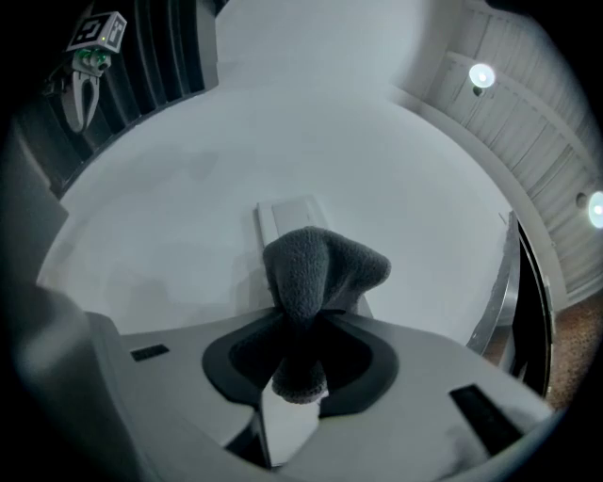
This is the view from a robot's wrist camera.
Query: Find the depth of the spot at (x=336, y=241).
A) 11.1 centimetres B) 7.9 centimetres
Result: A
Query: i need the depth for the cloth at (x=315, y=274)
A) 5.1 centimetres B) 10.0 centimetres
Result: B
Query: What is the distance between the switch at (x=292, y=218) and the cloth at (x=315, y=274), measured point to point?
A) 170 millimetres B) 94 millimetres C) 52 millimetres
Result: B
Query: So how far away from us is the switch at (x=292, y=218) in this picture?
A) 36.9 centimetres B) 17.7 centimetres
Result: B
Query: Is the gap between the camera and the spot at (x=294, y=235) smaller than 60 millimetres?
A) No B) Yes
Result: A
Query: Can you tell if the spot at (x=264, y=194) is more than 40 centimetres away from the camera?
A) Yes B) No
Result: B
